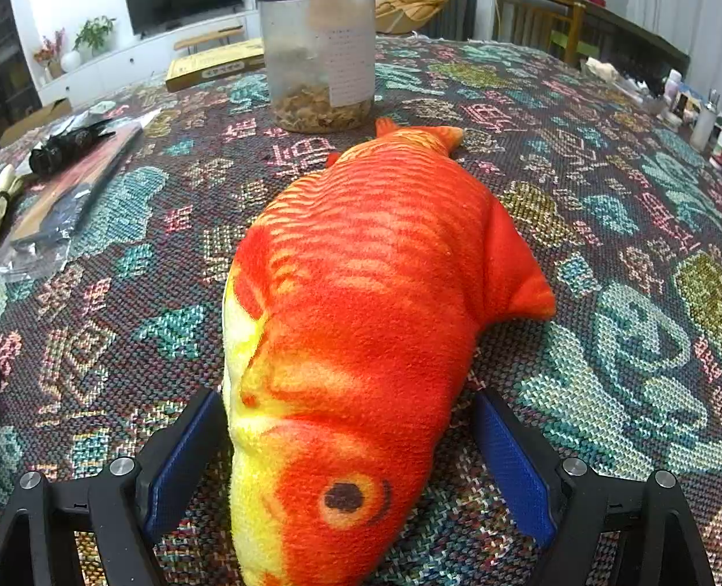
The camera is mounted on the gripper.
1. Work out how far point 445,113 is from the camera's viewpoint. (Unit: inches)
10.0
2. Could you work out the distance between point 191,120 and point 48,338 (inches)?
8.7
3. how far point 531,489 from point 445,113
(Unit: inches)
10.5
4. From where this photo was taken, how far away is point 48,338 (inches)?
4.9
5. Please report the distance between the lens and point 38,346. (Unit: inches)
4.7
